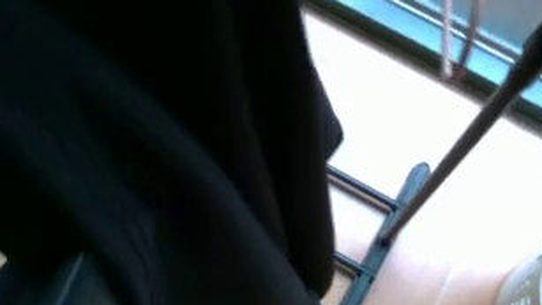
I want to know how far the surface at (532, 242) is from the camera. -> 3.9 feet.
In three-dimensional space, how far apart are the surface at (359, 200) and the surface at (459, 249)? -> 0.8 feet.
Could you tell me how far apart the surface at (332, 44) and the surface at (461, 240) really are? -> 1.8 feet.
